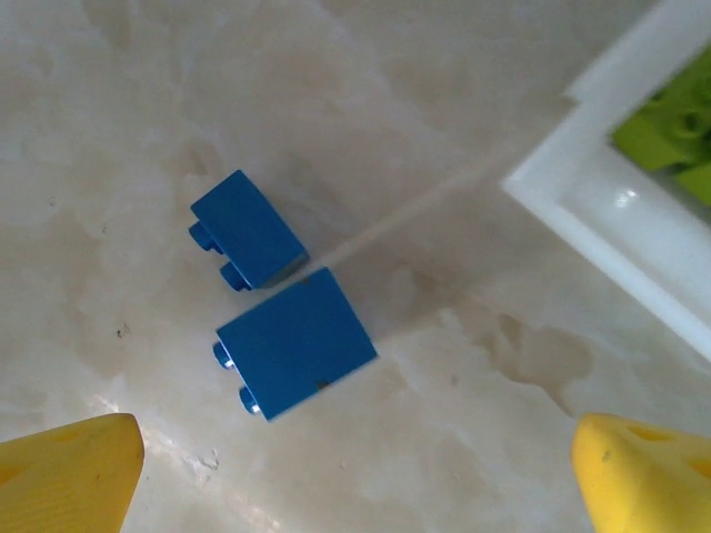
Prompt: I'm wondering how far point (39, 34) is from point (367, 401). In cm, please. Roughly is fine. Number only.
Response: 18

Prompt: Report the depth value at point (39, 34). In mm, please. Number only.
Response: 162

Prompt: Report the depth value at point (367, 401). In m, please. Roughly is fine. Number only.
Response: 0.16

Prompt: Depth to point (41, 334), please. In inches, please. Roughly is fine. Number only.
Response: 6

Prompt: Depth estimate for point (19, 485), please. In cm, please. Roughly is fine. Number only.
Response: 6

